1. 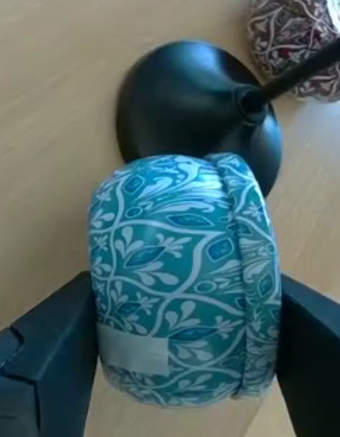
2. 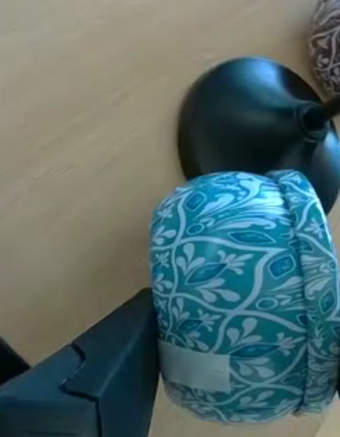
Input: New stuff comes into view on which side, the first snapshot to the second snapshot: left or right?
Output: left
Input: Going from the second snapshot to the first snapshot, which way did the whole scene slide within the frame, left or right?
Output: left
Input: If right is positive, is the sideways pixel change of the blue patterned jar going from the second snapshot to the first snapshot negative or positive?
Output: negative
